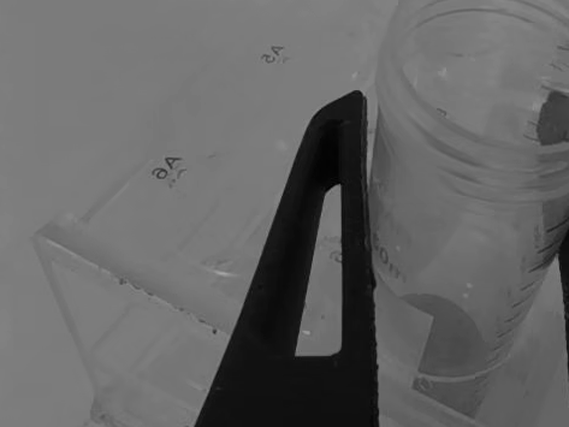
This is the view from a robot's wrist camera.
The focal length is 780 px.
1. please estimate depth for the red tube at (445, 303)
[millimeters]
115 millimeters
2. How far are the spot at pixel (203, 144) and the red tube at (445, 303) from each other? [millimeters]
148 millimeters
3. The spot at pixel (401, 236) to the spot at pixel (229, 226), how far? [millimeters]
123 millimeters
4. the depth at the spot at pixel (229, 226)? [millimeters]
230 millimeters
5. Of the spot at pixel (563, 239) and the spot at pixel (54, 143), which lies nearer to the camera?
the spot at pixel (563, 239)
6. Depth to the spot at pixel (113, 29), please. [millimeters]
285 millimeters
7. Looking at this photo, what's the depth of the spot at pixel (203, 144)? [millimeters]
250 millimeters
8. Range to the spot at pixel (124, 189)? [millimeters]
240 millimeters
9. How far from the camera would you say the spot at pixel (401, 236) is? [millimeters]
111 millimeters
